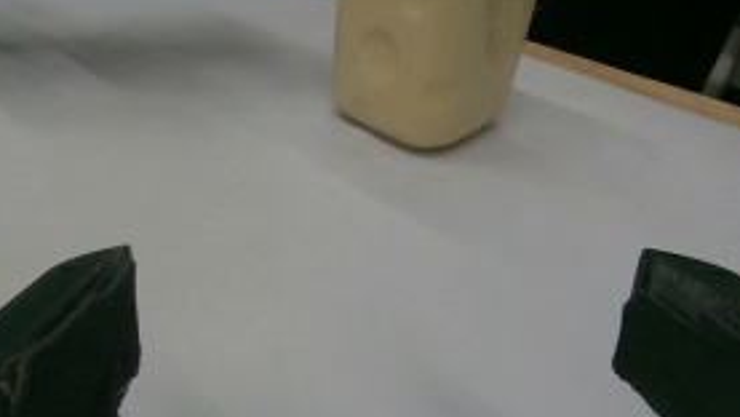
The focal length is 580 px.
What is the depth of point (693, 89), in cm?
154.2
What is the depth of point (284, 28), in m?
0.464
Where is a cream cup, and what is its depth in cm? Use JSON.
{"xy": [439, 28], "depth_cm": 26.9}
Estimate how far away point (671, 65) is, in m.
1.554
